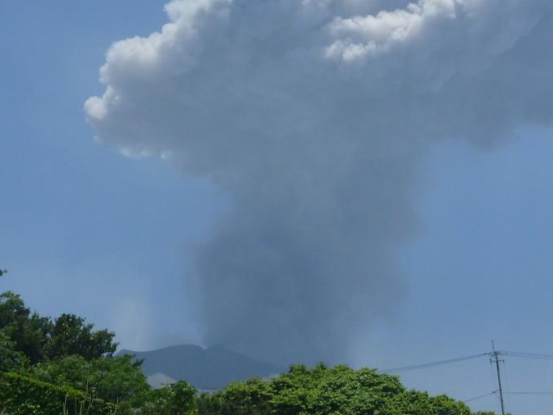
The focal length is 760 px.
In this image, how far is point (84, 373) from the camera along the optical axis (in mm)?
25783

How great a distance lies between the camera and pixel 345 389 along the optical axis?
35632mm

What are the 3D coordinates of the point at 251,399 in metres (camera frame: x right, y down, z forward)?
(-1.20, 9.09, 37.47)

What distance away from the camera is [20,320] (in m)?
35.5

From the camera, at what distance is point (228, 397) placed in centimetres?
3830

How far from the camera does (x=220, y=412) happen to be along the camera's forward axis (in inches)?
1458

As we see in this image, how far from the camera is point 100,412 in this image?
20.8m

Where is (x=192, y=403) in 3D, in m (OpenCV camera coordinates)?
(-2.21, 5.11, 20.58)

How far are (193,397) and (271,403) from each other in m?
16.9

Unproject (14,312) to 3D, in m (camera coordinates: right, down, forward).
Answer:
(-12.21, 4.79, 36.05)

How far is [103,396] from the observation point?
79.6 ft

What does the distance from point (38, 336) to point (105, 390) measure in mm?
12535

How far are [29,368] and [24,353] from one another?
396 centimetres

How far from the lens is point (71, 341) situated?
38324mm

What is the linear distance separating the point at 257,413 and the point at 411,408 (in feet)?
22.9

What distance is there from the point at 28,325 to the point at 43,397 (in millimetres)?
16394

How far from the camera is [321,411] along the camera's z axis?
115 feet
